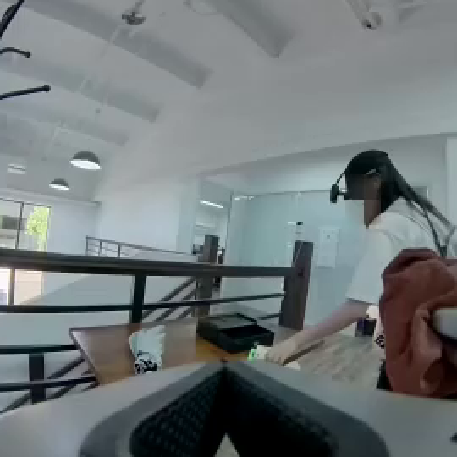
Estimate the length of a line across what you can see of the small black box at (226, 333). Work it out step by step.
True size ≈ 33.4 cm
Endpoints: (198, 333), (273, 333)
Apparent size = 273 − 198 = 75 px
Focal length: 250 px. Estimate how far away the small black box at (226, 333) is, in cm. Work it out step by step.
Distance = focal length × true size / apparent size = 250 × 33.4 / 75 = 111.3 cm
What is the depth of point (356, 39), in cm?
215.7
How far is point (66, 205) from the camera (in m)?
5.68
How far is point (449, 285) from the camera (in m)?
0.18
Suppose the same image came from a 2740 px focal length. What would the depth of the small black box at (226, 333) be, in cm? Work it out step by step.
Distance = focal length × true size / apparent size = 2740 × 33.4 / 75 = 1220.2 cm
